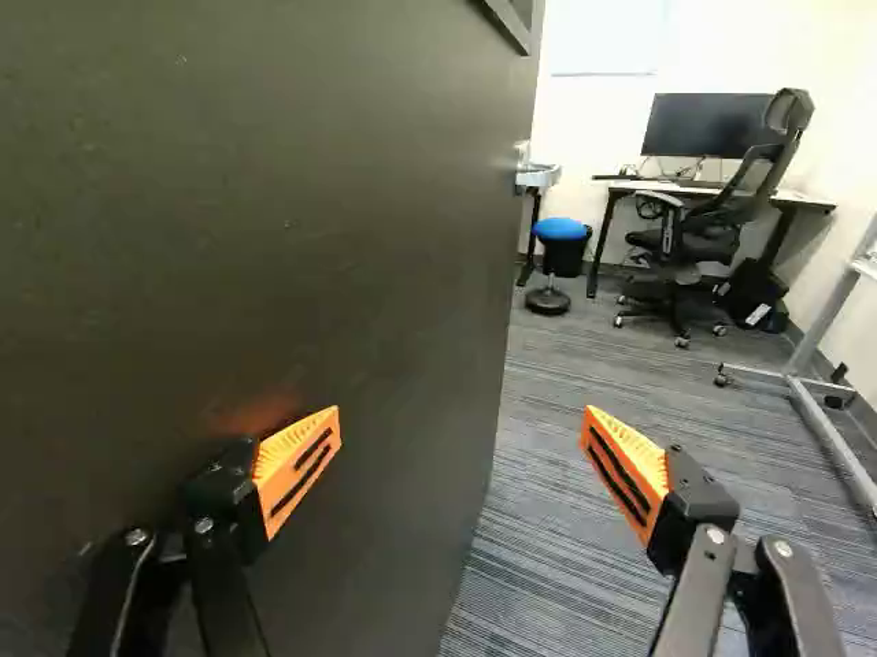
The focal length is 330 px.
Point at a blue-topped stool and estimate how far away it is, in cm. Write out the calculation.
Pixel: (565, 236)
Opposite edges: (552, 314), (563, 217)
Size in pixels = sqrt((563 - 552)**2 + (314 - 217)**2) = 98 px
Actual size ~ 61.4 cm
Distance = focal length * actual size / size in pixels = 330 * 61.4 / 98 = 206.8 cm
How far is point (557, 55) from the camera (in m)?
2.34
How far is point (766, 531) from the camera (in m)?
1.01
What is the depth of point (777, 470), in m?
1.20
